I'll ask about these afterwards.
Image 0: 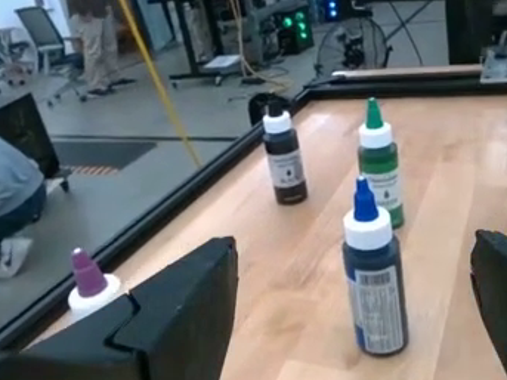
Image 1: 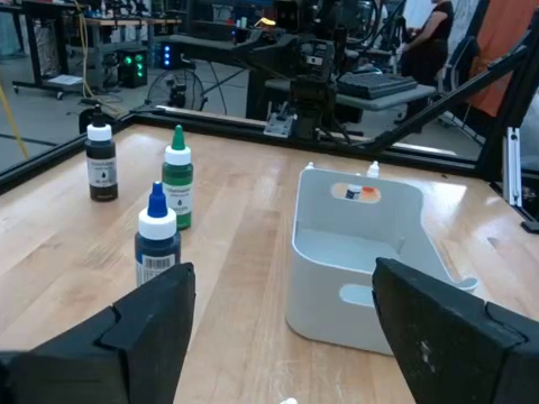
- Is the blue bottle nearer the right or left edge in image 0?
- Right
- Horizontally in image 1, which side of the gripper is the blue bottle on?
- Left
